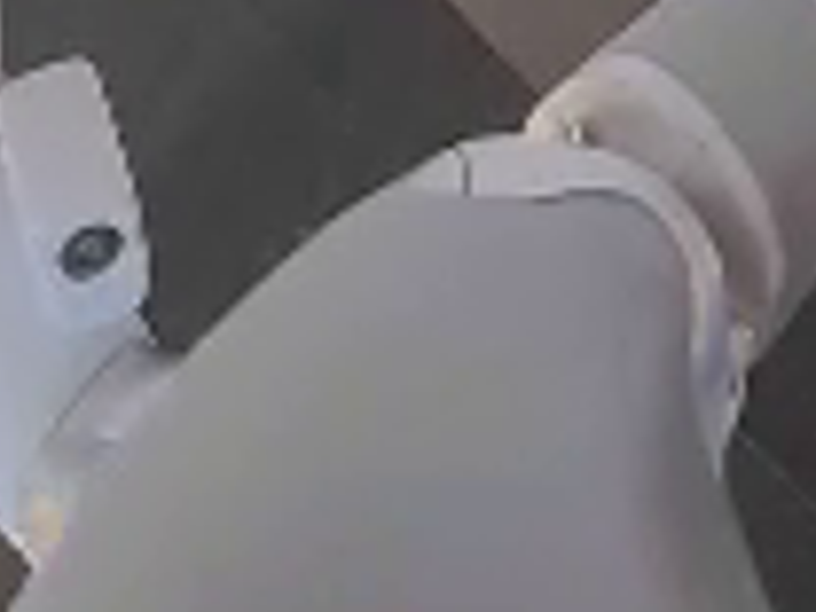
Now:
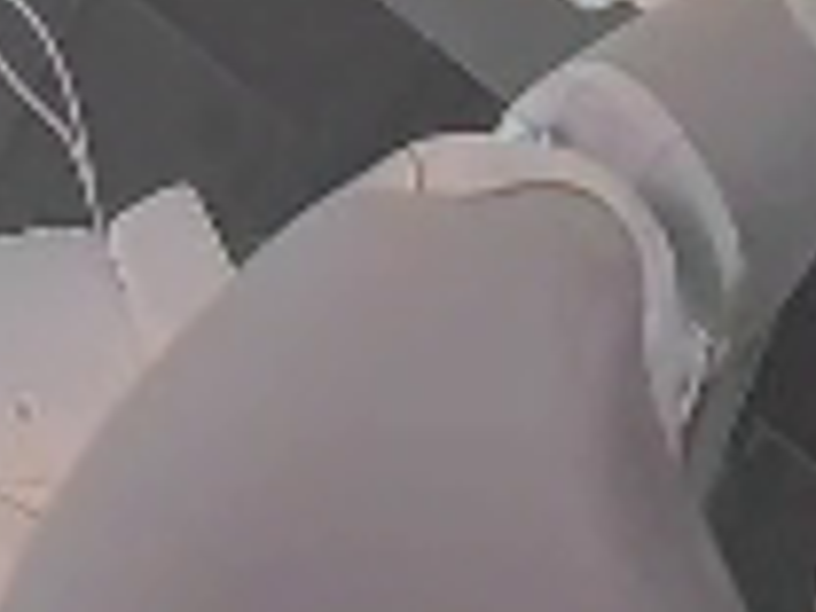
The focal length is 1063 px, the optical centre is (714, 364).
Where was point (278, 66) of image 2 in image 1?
out of view
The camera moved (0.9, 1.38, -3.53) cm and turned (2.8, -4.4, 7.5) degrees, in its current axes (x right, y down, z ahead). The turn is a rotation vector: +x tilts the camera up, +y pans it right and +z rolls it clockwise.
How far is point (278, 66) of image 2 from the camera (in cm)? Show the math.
Same point in image 1: out of view, so can't triangulate
Depth ≈ 108.6 cm
